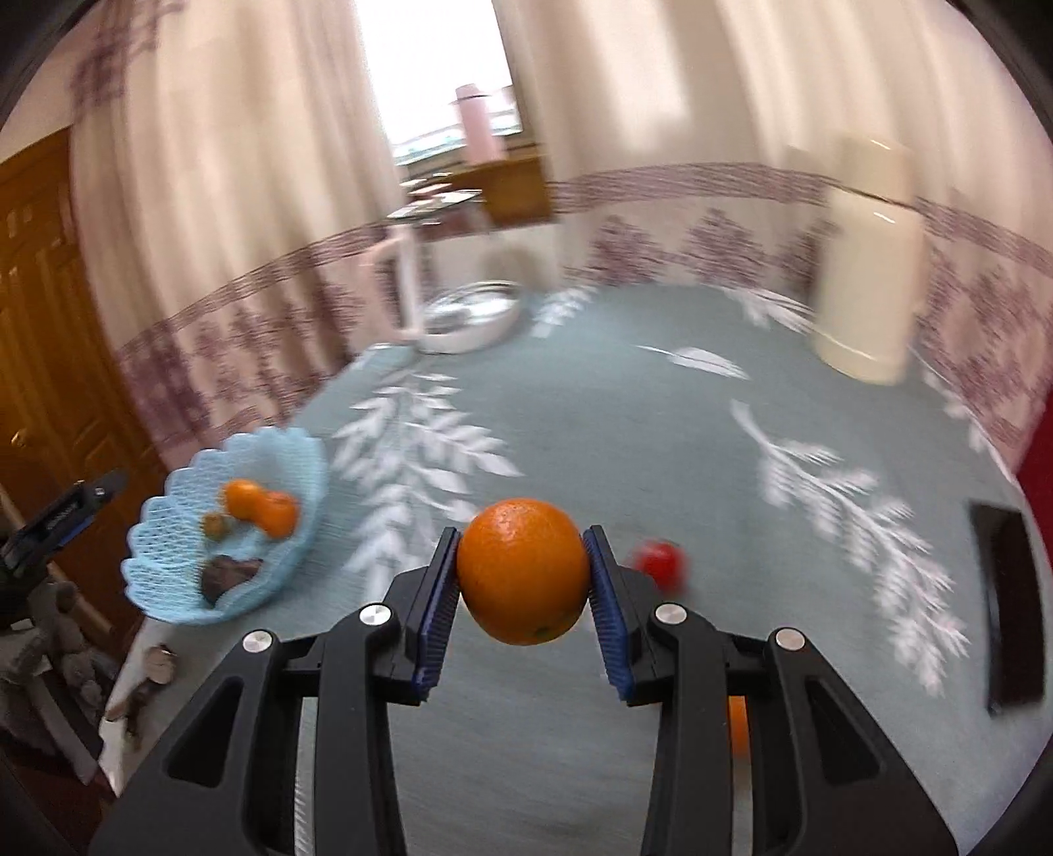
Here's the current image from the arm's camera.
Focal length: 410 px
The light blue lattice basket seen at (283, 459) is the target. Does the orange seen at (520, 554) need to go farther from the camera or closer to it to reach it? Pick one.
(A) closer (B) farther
(B)
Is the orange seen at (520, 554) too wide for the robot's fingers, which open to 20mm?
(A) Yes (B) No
(A)
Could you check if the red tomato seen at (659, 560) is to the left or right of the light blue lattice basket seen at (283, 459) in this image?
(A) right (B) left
(A)
